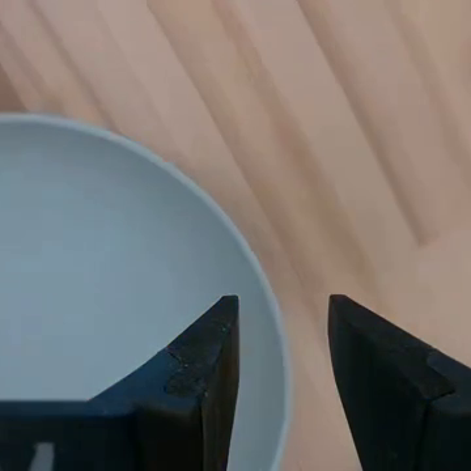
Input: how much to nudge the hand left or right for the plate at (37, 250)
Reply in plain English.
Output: The arm's lateral step to align the jaws with the plate is 3.9 inches to the left.
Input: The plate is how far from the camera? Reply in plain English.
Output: In this image, the depth of the plate is roughly 6.9 inches.
